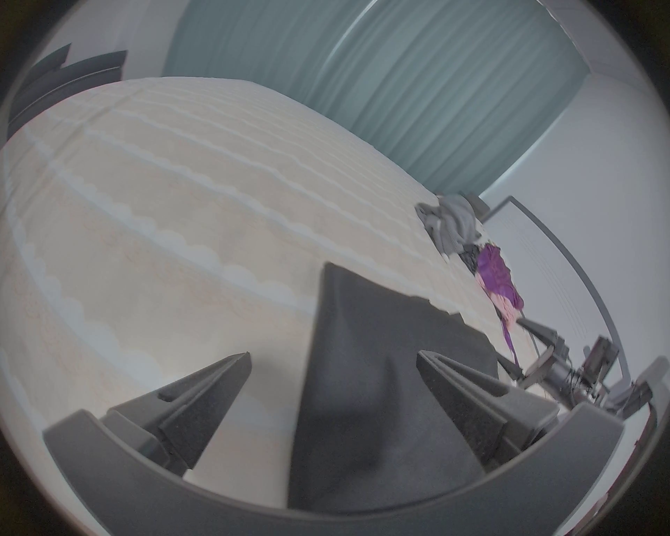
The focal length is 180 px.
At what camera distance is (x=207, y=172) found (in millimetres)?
150

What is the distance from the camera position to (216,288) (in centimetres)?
10.1

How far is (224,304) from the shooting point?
9.9 centimetres

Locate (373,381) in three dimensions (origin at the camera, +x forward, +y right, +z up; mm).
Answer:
(102, 25, -72)

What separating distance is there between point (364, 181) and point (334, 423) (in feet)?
1.36

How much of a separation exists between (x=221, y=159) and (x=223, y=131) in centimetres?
10.0

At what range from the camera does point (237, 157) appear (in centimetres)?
19.0

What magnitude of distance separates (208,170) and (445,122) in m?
1.60

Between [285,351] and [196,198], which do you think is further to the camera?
[196,198]

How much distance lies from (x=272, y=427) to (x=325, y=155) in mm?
437

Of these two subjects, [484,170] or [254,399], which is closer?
[254,399]

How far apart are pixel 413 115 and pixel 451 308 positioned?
1.44 meters

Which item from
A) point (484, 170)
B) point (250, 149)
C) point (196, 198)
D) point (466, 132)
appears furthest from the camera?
point (484, 170)

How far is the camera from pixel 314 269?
154 millimetres

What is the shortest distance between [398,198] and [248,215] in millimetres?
417

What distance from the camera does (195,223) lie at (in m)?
0.12

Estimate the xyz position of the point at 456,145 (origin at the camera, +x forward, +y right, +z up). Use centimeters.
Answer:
(108.5, 97.4, 96.6)

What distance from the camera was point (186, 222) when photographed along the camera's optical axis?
112 mm

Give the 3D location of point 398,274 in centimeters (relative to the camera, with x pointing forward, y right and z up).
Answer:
(22.1, 8.3, -0.8)

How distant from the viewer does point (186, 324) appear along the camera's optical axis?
0.08m

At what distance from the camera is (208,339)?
0.08 m

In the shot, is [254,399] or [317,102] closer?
[254,399]

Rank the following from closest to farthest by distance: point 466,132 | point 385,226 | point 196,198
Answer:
point 196,198, point 385,226, point 466,132
